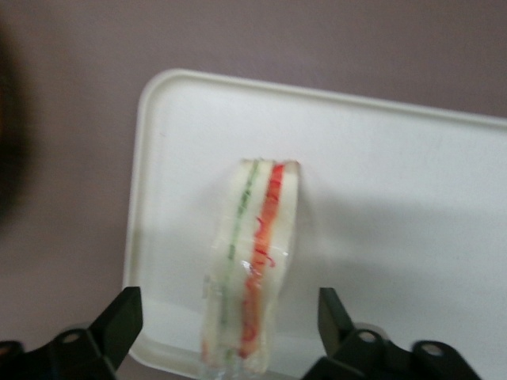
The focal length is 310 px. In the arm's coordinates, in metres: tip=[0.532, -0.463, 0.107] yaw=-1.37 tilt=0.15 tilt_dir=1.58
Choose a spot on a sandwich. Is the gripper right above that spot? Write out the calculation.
Sandwich: pixel (252, 261)
Going straight down, the gripper lands at: (243, 270)
Gap right in the image ≈ 0.005 m
Gap up in the image ≈ 0.006 m
Image right, in the arm's axes = (cos(yaw), sin(yaw)) = (cos(-1.37), sin(-1.37)) = (0.199, -0.980)
Image up, in the arm's axes = (-sin(yaw), cos(yaw)) = (0.980, 0.199)
Move = gap right × image right + gap up × image up = 0.005 × (0.199, -0.980) + 0.006 × (0.980, 0.199) = (0.007, -0.004) m
Goal = tip + move = (0.532, -0.463) + (0.007, -0.004) = (0.539, -0.467) m
Length of the move = √(0.007² + (-0.004)²) = 0.008 m
Lined up (within 0.02 m)? 0.008 < 0.02, so yes
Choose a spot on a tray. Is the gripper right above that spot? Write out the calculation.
Tray: pixel (380, 199)
Going straight down, the gripper lands at: (243, 270)
Gap right in the image ≈ 0.097 m
Gap up in the image ≈ 0.036 m
Image right, in the arm's axes = (cos(yaw), sin(yaw)) = (cos(-1.37), sin(-1.37)) = (0.199, -0.980)
Image up, in the arm's axes = (-sin(yaw), cos(yaw)) = (0.980, 0.199)
Move = gap right × image right + gap up × image up = 0.097 × (0.199, -0.980) + 0.036 × (0.980, 0.199) = (0.055, -0.088) m
Goal = tip + move = (0.532, -0.463) + (0.055, -0.088) = (0.587, -0.551) m
Length of the move = √(0.055² + (-0.088)²) = 0.104 m
Lined up (within 0.02 m)? 0.104 ≥ 0.02, so no
